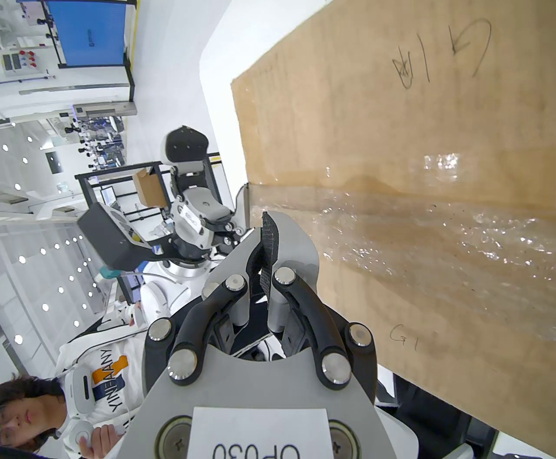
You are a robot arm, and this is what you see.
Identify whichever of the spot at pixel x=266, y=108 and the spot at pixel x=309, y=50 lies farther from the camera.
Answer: the spot at pixel x=266, y=108
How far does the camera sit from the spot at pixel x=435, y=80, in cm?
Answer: ~8.2cm
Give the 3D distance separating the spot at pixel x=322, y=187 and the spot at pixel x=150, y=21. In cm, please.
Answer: ~336.6cm
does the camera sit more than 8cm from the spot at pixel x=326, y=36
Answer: yes
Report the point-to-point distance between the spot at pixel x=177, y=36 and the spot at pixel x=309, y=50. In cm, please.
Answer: ~257.9cm
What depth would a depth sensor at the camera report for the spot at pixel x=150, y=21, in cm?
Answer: ~221.2cm
